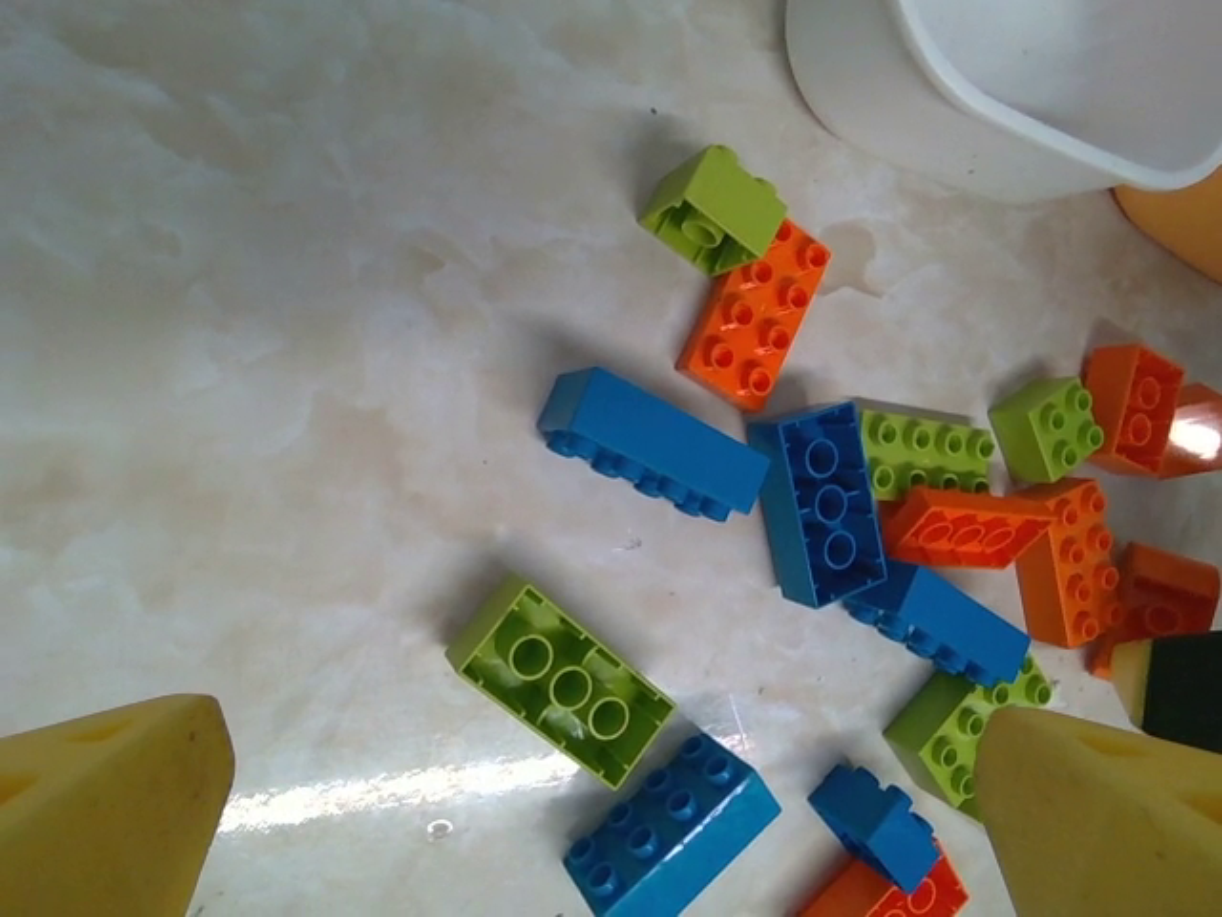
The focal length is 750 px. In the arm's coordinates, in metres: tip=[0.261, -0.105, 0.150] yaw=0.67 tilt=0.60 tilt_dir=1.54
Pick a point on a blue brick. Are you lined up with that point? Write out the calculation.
Blue brick: pixel (663, 841)
Going straight down, the gripper lands at: (414, 575)
Offset right in the image ≈ 0.069 m
Offset up in the image ≈ -0.080 m
Image right, in the arm's axes = (cos(yaw), sin(yaw)) = (cos(0.67), sin(0.67)) = (0.784, 0.621)
Image up, in the arm's axes = (-sin(yaw), cos(yaw)) = (-0.621, 0.784)
Move = offset right × image right + offset up × image up = 0.069 × (0.784, 0.621) + (-0.080) × (-0.621, 0.784) = (0.104, -0.020) m
Goal = tip + move = (0.261, -0.105) + (0.104, -0.020) = (0.365, -0.125) m
Distance to move = √(0.104² + (-0.020)²) = 0.106 m
Lined up (within 0.02 m)? 0.106 ≥ 0.02, so no
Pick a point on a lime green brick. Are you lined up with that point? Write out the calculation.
Lime green brick: pixel (1045, 428)
Going straight down, the gripper lands at: (414, 575)
Offset right in the image ≈ 0.234 m
Offset up in the image ≈ 0.047 m
Image right, in the arm's axes = (cos(yaw), sin(yaw)) = (cos(0.67), sin(0.67)) = (0.784, 0.621)
Image up, in the arm's axes = (-sin(yaw), cos(yaw)) = (-0.621, 0.784)
Move = offset right × image right + offset up × image up = 0.234 × (0.784, 0.621) + 0.047 × (-0.621, 0.784) = (0.154, 0.182) m
Goal = tip + move = (0.261, -0.105) + (0.154, 0.182) = (0.415, 0.077) m
Distance to move = √(0.154² + 0.182²) = 0.238 m
Lined up (within 0.02 m)? 0.238 ≥ 0.02, so no
